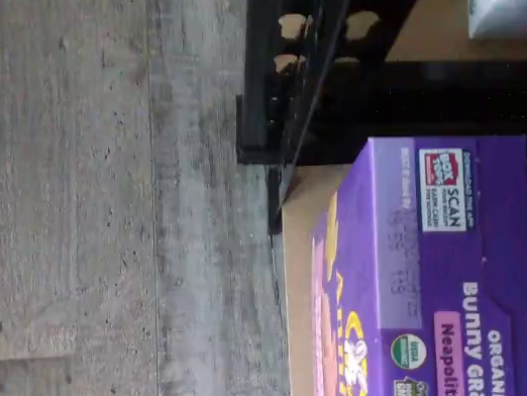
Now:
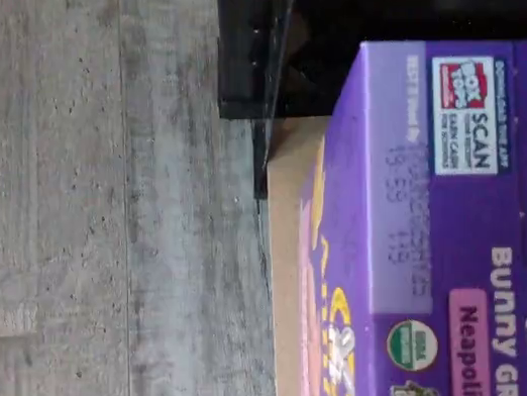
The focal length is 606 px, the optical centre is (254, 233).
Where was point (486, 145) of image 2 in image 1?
[457, 211]
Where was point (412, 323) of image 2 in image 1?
[408, 336]
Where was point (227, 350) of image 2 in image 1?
[245, 369]
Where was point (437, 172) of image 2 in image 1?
[424, 229]
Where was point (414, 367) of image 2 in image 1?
[410, 366]
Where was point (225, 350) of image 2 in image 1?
[243, 369]
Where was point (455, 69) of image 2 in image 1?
[435, 157]
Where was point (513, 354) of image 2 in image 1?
[479, 357]
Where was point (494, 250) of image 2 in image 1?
[465, 284]
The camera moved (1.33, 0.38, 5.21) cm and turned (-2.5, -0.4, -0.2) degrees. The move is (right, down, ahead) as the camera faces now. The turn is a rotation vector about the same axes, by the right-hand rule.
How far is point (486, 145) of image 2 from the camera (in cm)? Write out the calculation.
Match in image 1: (457, 211)
Lens distortion: small
Corrected for the turn = (457, 211) rotated by (2.5, 0.4, 0.2) degrees = (462, 185)
Parallax in y = 185 - 145 = 40 px
Pixels from centre = 185 - 233 = -48 px
Depth = (focal length · move down - pixels from centre · move ahead) / parallax = (606 · 0.38 - (-48) · 5.21) / 40 = (230.28 - (-250.08)) / 40 = 480.36 / 40 = 12.0 cm
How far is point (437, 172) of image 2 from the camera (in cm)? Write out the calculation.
Match in image 1: (424, 229)
Lens distortion: small
Corrected for the turn = (424, 229) rotated by (2.5, 0.4, 0.2) degrees = (429, 203)
Parallax in y = 203 - 172 = 31 px
Pixels from centre = 203 - 233 = -30 px
Depth = (focal length · move down - pixels from centre · move ahead) / parallax = (606 · 0.38 - (-30) · 5.21) / 31 = (230.28 - (-156.3)) / 31 = 386.58 / 31 = 12.5 cm
